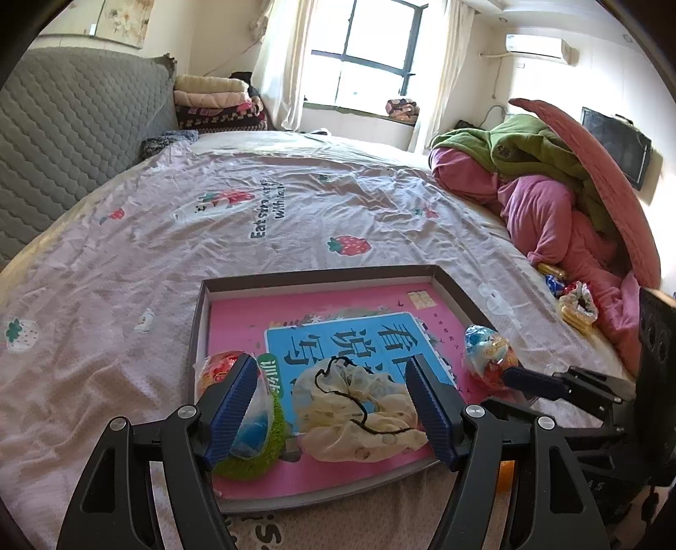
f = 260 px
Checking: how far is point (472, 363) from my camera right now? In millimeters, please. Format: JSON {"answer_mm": 215}
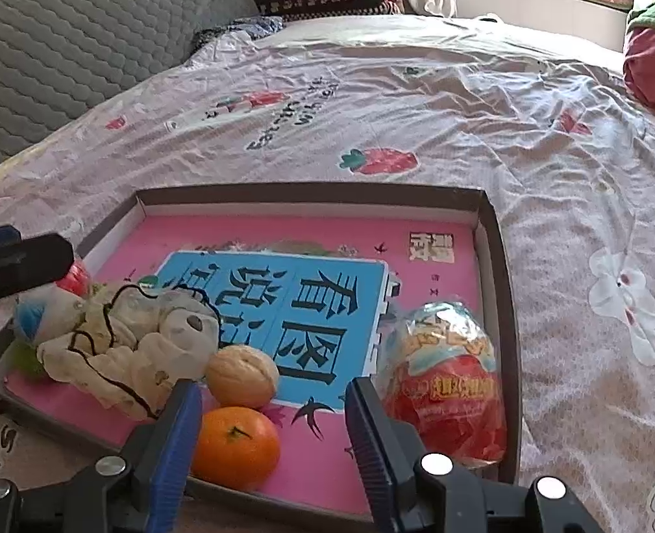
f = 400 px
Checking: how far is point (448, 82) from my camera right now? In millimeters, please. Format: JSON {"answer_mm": 534}
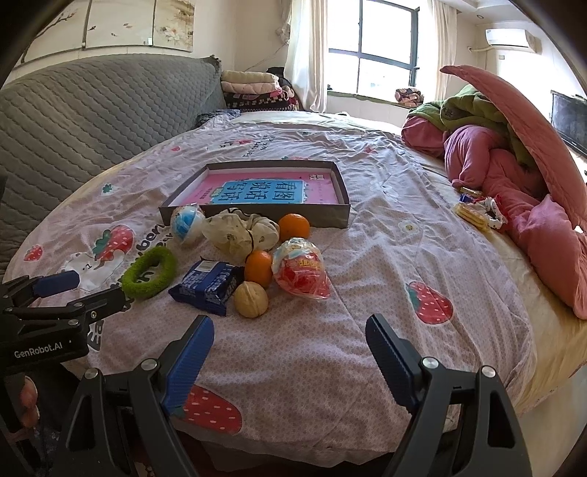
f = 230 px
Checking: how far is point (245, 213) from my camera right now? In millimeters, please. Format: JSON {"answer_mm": 314}
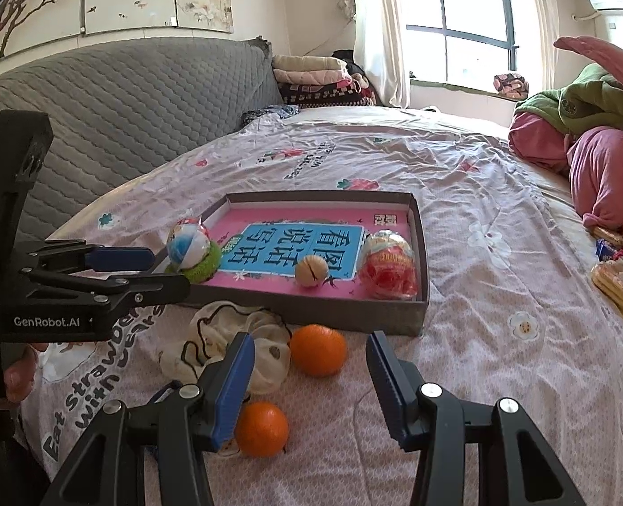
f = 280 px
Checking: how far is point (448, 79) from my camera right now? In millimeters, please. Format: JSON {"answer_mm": 2508}
